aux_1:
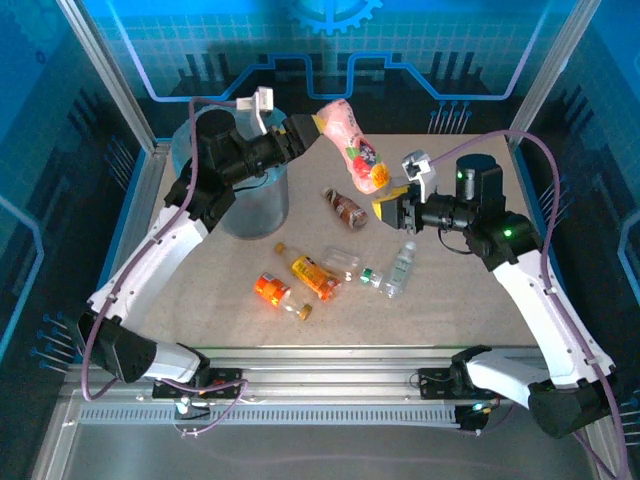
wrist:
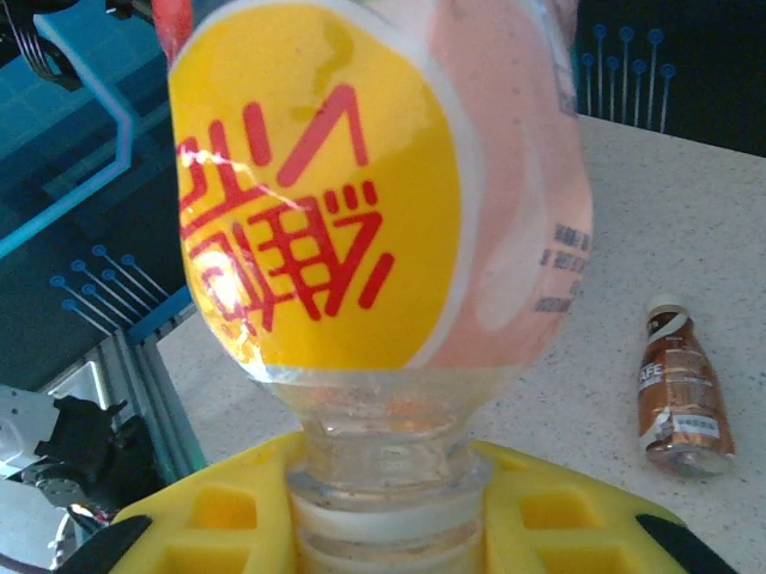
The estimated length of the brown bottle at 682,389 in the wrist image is 155 millimeters.
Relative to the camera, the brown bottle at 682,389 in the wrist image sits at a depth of 351 millimeters.
